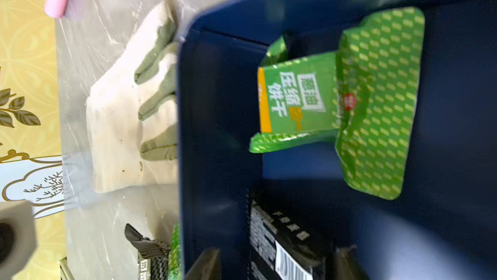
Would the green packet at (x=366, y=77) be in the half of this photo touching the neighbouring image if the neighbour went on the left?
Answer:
no
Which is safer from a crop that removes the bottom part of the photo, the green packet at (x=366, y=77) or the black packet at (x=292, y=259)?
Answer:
the green packet
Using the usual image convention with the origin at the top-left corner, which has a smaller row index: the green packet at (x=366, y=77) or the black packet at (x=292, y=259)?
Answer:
the green packet
